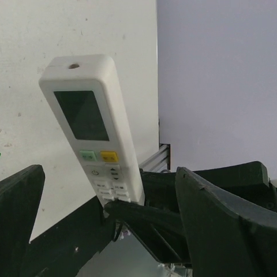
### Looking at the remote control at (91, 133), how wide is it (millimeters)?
38 millimeters

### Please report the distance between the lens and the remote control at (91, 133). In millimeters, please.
141 millimeters

